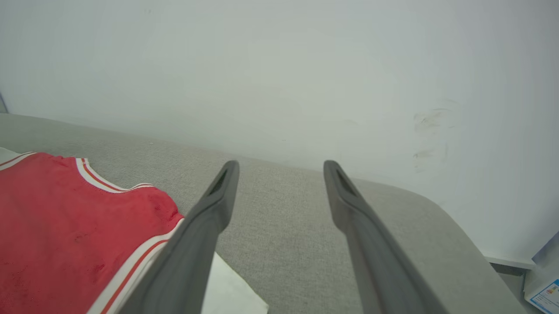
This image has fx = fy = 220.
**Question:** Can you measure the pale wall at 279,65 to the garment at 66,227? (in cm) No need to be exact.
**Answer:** 48 cm

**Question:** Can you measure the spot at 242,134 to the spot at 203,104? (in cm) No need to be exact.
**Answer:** 14 cm

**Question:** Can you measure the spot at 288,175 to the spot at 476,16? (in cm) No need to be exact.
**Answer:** 51 cm

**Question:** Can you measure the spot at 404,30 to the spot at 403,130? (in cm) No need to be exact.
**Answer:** 23 cm

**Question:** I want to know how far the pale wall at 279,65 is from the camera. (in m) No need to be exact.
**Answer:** 0.51 m

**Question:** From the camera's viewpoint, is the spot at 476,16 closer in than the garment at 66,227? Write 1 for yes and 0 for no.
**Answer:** 0

